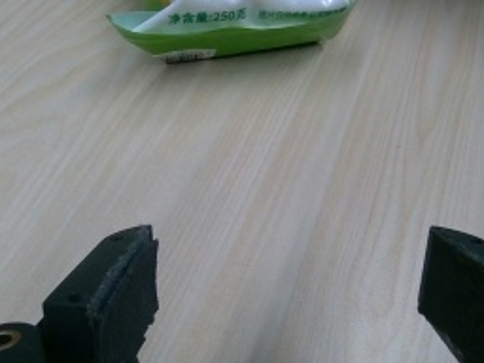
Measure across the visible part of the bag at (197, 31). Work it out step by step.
Actual span: about 11.6 cm
Endpoints: (118, 31), (337, 31)
Span in the image = 337 - 118 = 219 px
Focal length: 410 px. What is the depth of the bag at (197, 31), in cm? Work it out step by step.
Distance from the camera = focal length * actual span / span in the image = 410 * 11.6 / 219 = 21.7 cm
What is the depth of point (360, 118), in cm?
21.9
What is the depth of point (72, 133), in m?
0.19
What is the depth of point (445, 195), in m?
0.20
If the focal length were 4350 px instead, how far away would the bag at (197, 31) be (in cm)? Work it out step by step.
Distance from the camera = focal length * actual span / span in the image = 4350 * 11.6 / 219 = 230.4 cm
